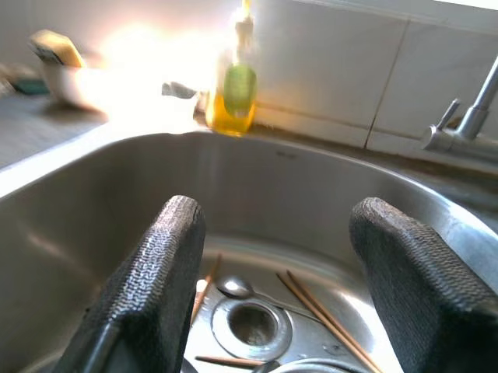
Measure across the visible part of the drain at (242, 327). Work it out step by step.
Actual size ≈ 10.6 cm
Edges: (212, 324), (291, 332)
Size in pixels = √((291 − 212)² + (332 − 324)²) = 79 px
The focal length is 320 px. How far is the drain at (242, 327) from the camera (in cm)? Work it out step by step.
Depth = focal length × actual size / size in pixels = 320 × 10.6 / 79 = 42.9 cm
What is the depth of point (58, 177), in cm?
28.7
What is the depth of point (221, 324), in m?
0.409
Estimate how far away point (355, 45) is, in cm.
44.1
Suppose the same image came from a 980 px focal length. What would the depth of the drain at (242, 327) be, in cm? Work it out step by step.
Depth = focal length × actual size / size in pixels = 980 × 10.6 / 79 = 131.5 cm
